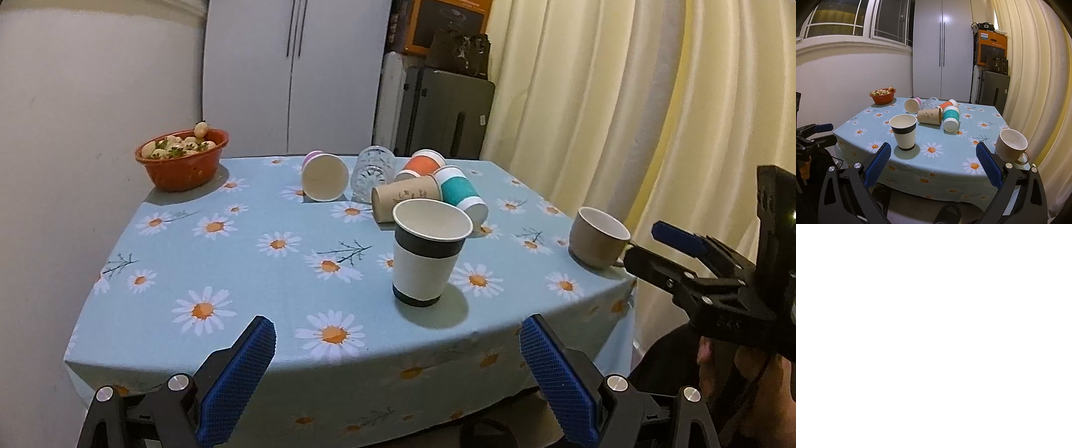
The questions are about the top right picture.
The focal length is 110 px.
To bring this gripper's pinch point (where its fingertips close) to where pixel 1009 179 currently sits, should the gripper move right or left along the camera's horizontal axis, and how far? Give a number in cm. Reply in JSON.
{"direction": "right", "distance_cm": 5.1}

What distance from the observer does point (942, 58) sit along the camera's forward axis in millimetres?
1529

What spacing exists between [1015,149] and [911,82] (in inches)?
72.82

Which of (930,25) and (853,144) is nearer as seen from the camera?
(853,144)

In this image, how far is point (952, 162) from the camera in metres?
0.26

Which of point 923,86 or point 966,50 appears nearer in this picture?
point 966,50

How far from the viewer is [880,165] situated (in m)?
0.08

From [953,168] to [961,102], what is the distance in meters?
1.65

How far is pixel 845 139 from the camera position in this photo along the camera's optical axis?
305 mm

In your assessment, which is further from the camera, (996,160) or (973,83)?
(973,83)

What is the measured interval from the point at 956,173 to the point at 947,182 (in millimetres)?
50

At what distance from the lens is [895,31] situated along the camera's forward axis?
106.7 centimetres

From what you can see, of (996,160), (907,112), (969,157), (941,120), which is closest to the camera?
(996,160)

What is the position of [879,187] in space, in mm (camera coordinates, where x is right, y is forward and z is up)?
(-322, 464, -444)

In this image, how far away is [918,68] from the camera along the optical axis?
1.68 meters

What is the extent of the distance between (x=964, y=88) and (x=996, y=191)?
1633mm

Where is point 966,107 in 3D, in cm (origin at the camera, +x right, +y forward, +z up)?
(19.6, 59.5, 4.3)

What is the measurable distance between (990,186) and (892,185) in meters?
0.37

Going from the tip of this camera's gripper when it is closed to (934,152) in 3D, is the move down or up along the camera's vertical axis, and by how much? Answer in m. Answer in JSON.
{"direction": "down", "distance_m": 0.074}

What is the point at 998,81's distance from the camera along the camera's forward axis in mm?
1033

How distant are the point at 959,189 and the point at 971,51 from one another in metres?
1.74

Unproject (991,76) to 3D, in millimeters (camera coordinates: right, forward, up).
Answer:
(681, 1035, 449)

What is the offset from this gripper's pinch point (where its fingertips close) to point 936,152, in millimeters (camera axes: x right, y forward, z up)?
(11, 163, -74)

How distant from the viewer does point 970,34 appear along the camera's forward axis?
48.70 inches

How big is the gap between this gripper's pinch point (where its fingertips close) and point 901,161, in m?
0.18

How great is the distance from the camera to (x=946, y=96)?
180.2 centimetres

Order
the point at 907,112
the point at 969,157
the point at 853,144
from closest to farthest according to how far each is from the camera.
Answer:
the point at 969,157 < the point at 853,144 < the point at 907,112
